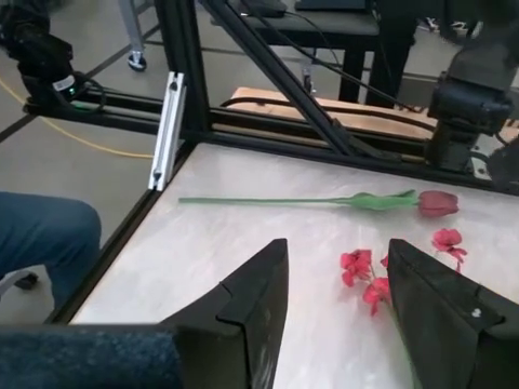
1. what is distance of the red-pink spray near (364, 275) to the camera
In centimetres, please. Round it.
It's roughly 35 cm from the lens.
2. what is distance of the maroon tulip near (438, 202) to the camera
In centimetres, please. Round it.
It's roughly 42 cm from the lens.
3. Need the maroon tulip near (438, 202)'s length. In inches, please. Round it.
Roughly 2 in at its longest.
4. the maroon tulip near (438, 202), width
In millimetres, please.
My estimate is 33 mm.
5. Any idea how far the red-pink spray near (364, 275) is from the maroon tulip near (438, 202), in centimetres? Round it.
Just about 14 cm.
